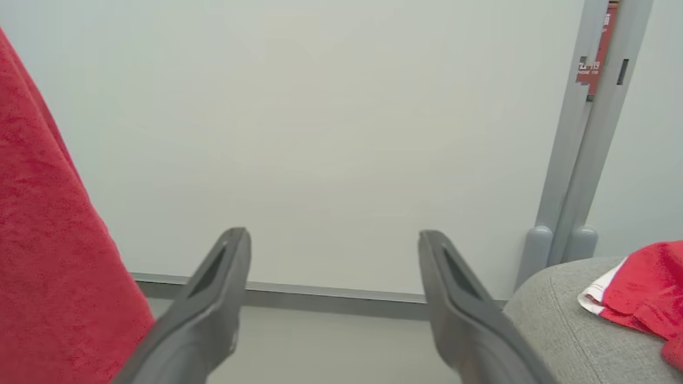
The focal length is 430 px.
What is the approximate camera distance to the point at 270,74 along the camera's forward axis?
26.67 inches

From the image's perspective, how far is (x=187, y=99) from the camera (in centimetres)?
70.8

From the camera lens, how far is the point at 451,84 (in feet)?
2.14

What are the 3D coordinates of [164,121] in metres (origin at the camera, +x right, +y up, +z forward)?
(-0.305, 0.122, 0.726)

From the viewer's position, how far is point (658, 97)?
0.62m

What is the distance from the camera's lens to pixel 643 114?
2.087ft

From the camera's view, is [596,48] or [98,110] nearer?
[596,48]

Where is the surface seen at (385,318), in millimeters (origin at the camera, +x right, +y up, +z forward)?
(93, -264, 857)

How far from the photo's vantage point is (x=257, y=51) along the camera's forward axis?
66.5 cm

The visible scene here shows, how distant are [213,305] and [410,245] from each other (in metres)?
0.70

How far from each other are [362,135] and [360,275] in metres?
0.27

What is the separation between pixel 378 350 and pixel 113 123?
638 mm

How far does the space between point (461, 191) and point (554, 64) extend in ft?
0.73

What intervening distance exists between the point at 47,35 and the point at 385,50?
21.79 inches

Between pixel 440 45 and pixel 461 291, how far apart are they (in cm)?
60.8

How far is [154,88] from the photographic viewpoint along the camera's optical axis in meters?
0.71

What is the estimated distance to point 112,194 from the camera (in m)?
0.79

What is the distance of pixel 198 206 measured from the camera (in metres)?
0.78

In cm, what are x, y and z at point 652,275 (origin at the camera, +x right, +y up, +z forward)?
(27.7, -7.4, 37.3)

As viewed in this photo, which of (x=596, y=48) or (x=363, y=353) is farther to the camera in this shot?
(x=363, y=353)
